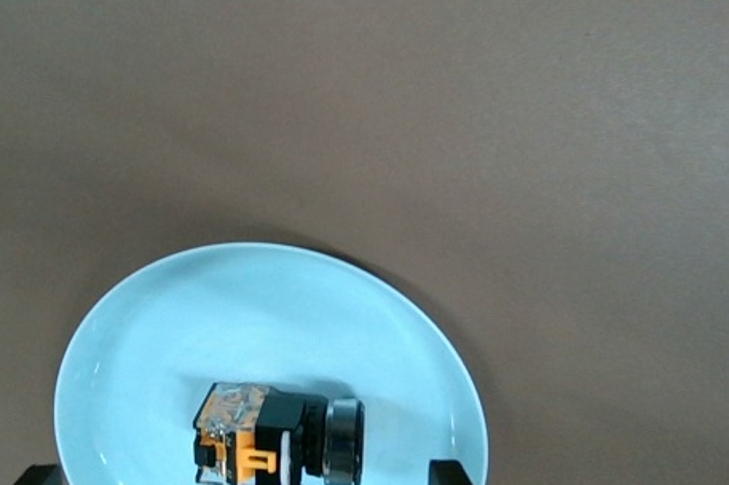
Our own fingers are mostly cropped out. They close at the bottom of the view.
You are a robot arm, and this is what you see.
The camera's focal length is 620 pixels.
how far left or right do the fingers have to go to be in line with the blue plate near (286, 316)
(Unit: cm) Number only. Count right as positive.

0.9

At what distance from the camera does the blue plate appear, in cm? Number only.

26.0

In the wrist camera's image, what's the vertical gap between the blue plate and the gripper's pointing direction, in cm? Number only. Use signs: + is down.

-2.2

